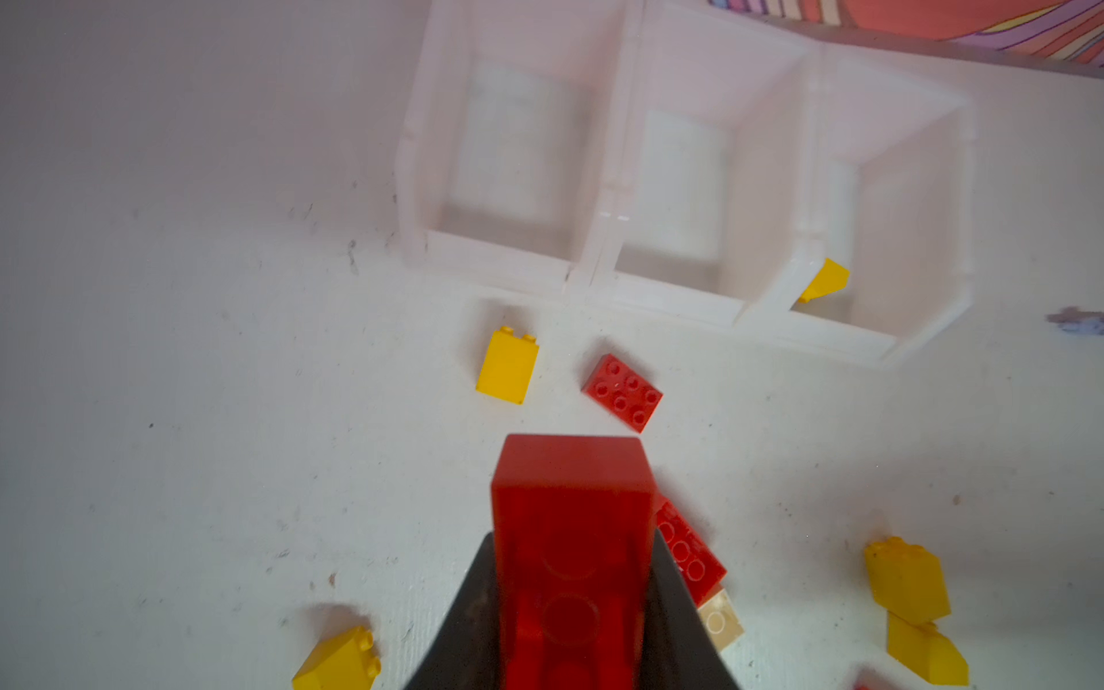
the red studded plastic brick at (615,386) z distance from camera:
10.6 in
the red studded plastic brick at (615,386) actual length:
1.9 in
est. distance the red studded plastic brick at (615,386) to the yellow lego at (512,353):
3.0 in
grip width for the yellow lego at (512,353):
1.2 in
the red studded plastic brick at (615,386) width across:
1.2 in
